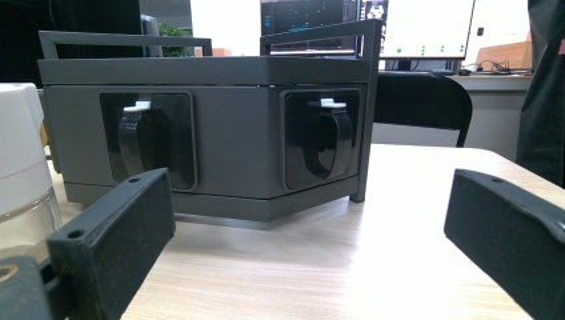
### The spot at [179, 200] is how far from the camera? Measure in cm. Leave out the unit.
22.5

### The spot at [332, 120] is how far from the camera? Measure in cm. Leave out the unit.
20.1

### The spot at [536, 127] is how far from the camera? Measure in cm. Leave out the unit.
112.8

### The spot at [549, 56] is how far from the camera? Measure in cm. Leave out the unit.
107.8

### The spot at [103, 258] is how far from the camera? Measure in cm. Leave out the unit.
6.0

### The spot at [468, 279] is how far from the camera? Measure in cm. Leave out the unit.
17.3

